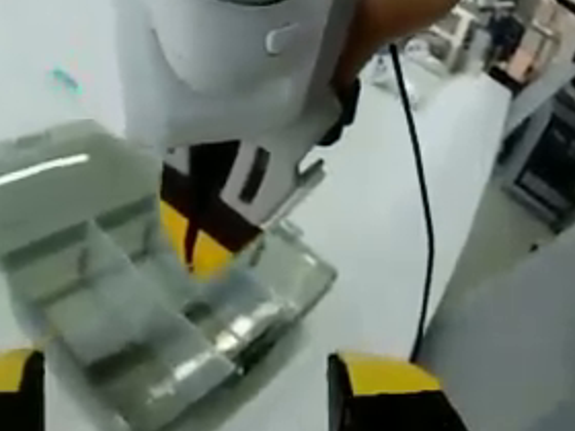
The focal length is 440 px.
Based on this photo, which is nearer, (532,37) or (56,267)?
(56,267)

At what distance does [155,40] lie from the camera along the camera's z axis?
76 mm

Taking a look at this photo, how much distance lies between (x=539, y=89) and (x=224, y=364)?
53.81 inches

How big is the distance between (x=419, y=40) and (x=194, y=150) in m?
1.182

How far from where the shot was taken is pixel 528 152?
113.58 inches

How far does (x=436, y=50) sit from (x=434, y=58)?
3.12 inches

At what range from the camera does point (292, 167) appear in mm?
150

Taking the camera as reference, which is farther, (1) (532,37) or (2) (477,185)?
(1) (532,37)

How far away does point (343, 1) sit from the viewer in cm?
10.8

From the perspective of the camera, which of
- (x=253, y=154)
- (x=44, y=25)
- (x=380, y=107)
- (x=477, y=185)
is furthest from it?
(x=380, y=107)

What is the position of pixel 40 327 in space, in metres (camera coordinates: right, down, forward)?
(-0.135, 0.067, 0.211)

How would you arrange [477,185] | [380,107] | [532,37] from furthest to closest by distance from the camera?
[532,37] → [380,107] → [477,185]

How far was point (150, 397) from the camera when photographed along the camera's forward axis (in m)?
0.212

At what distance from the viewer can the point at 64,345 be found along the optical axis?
211mm

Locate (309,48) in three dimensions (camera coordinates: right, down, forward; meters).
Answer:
(0.006, -0.035, 0.088)

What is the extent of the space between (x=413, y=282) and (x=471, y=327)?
0.075 meters

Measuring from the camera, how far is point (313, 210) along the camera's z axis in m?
0.407

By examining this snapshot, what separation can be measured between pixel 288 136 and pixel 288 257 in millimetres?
155

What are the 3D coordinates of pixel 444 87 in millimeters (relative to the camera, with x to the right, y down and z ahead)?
(423, -314, 1052)

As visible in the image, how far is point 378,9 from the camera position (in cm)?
11.8

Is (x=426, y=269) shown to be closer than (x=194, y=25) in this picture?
No

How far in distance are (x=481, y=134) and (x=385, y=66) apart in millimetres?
263

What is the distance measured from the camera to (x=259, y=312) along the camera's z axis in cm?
24.5
